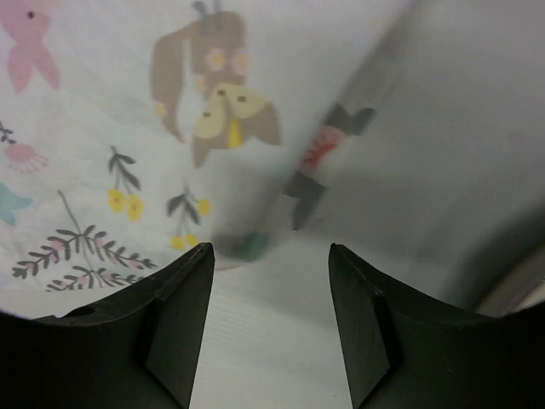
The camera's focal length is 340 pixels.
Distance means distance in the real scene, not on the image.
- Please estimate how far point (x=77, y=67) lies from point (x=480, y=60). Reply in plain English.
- That's roughly 18.6 cm.
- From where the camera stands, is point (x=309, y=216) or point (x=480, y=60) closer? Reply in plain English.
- Point (x=480, y=60), by the look of it.
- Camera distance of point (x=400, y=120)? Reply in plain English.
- 15.2 cm.
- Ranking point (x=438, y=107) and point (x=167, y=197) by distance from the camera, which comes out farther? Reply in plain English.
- Farther: point (x=167, y=197)
